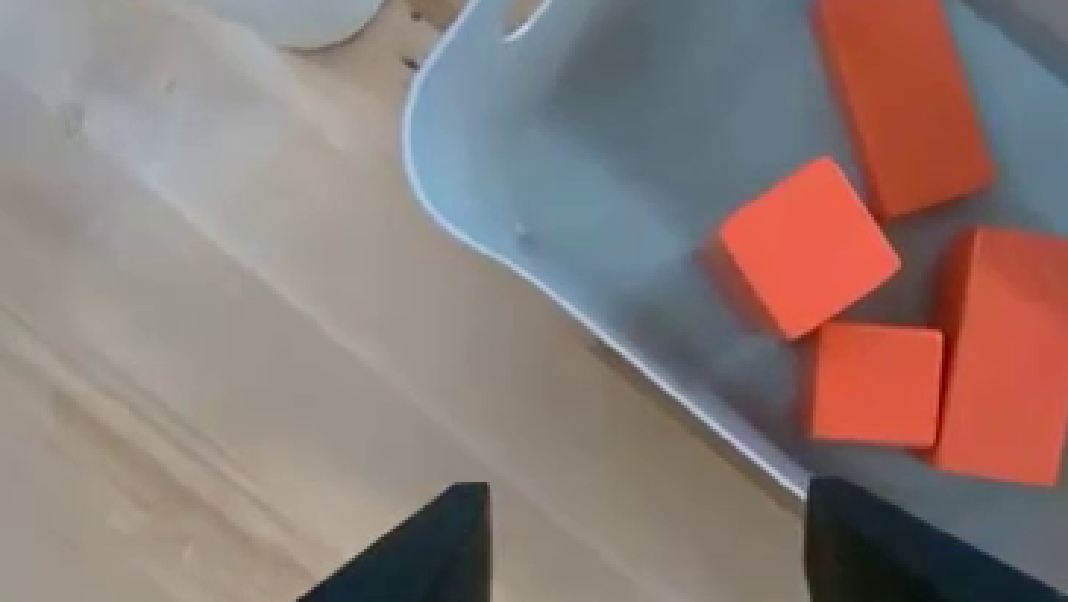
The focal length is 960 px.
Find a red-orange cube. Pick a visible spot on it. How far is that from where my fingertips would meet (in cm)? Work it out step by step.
Where the fingertips would meet: at (659, 519), depth ≈ 10.9 cm
Red-orange cube: at (875, 371), depth ≈ 23.1 cm
Forward = object depth - fingertip depth = 23.1 - 10.9 = 12.2 cm
Right of the fingertips ≈ 6.5 cm
Down from the fingertips ≈ -1.5 cm
Distance = √(forward² + right² + down²) = √(12.2² + 6.5² + (-1.5)²) = 13.9 cm
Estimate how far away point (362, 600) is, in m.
0.08
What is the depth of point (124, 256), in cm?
28.1
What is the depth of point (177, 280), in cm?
28.0
